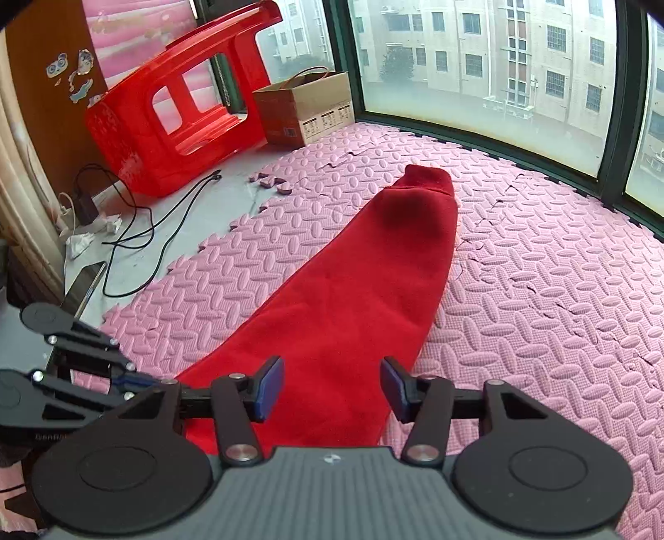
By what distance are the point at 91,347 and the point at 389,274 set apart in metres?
0.248

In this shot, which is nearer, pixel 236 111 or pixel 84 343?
pixel 84 343

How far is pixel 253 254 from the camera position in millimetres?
368

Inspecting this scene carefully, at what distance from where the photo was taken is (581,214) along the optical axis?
326 millimetres

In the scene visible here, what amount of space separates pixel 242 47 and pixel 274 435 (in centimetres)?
72.8

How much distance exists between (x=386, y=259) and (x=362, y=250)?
0.028 m

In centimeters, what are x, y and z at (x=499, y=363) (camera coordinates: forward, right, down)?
(22.1, 13.7, 6.2)

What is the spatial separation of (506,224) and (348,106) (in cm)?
48.7

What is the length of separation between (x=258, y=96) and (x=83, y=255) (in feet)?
1.679

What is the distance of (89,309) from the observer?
0.362 metres

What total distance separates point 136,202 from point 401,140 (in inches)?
23.53

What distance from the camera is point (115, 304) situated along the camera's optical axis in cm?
35.6

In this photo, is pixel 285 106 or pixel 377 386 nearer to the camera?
pixel 377 386

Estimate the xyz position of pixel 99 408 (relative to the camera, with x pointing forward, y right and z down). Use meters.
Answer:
(0.130, -0.132, 0.069)

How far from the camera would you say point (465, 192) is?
392 mm

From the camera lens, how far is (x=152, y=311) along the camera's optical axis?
327 mm

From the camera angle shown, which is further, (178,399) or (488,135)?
(488,135)

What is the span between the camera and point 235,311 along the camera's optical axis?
0.307 meters

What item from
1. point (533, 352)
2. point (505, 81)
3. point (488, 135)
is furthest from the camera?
point (488, 135)

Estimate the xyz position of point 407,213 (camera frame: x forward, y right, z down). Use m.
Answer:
(0.292, 0.075, -0.073)

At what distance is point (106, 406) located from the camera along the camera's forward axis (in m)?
0.133

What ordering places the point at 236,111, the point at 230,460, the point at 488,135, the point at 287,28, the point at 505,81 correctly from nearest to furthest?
the point at 230,460 < the point at 505,81 < the point at 488,135 < the point at 287,28 < the point at 236,111

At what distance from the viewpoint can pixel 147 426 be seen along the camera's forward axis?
0.189 ft
